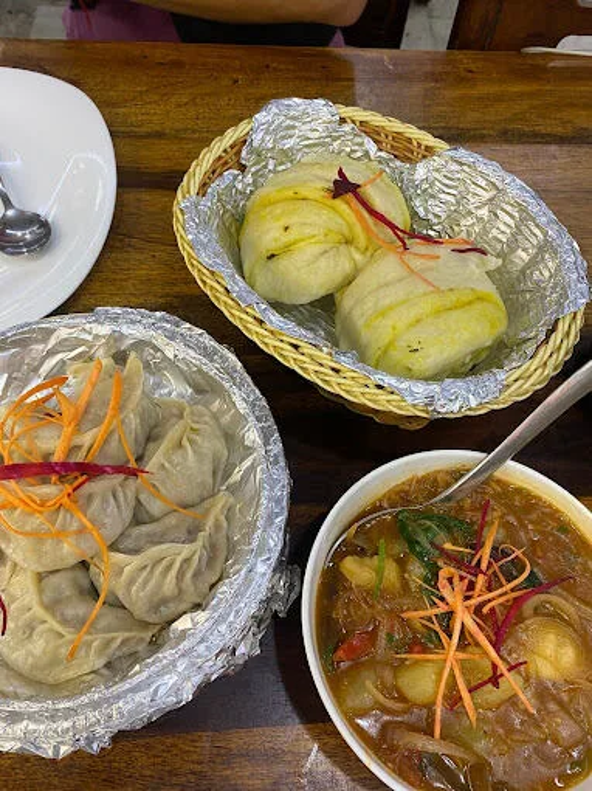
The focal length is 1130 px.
The depth at the woven wicker basket is 23 inches.
The depth at the pair of steamed buns is 25 inches.
The depth at point (x=382, y=230) is 26 inches.
The depth at point (x=19, y=416) is 22 inches.
The depth at the shredded carrot garnish @ (x=473, y=618) is 21 inches.
The depth at point (x=76, y=335) is 24 inches.
The distance between the lens and point (x=448, y=627) is 21 inches.
